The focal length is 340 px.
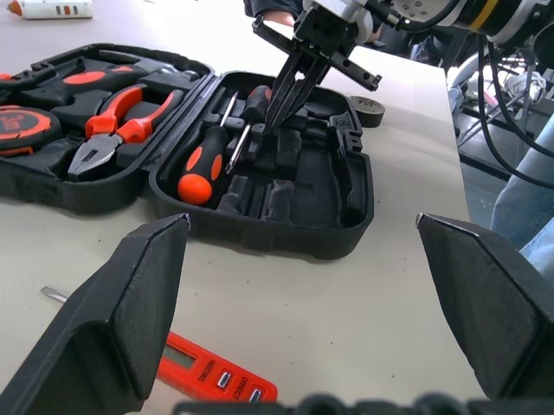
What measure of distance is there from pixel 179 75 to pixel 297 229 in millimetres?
242

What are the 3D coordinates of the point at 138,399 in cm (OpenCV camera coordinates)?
(-2.8, 3.9, 7.0)

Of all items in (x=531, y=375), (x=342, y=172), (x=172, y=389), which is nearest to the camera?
(x=531, y=375)

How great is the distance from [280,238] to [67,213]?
5.22 inches

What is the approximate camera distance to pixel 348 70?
28.4cm

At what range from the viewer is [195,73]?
35.5 centimetres

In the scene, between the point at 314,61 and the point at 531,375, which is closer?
the point at 531,375

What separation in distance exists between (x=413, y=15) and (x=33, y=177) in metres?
0.30

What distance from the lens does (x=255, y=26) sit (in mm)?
295

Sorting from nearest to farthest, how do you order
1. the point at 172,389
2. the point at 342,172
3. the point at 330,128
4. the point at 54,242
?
the point at 172,389, the point at 54,242, the point at 342,172, the point at 330,128

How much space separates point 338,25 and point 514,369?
0.27 metres

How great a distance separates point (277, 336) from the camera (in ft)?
0.55

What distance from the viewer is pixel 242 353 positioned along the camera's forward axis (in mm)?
158

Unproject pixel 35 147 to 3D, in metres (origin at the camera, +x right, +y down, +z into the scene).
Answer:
(-0.151, -0.040, 0.212)

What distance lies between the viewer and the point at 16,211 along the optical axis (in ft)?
0.67

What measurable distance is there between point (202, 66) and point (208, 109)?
0.334 feet

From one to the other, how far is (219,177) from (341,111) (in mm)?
182

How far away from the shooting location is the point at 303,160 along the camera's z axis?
0.29 m

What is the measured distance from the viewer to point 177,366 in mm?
142

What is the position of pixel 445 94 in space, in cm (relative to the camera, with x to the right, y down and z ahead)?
(27.1, -18.6, 54.0)

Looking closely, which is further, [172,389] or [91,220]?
[91,220]

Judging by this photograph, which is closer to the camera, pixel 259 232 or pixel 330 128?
pixel 259 232

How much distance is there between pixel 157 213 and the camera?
203 mm
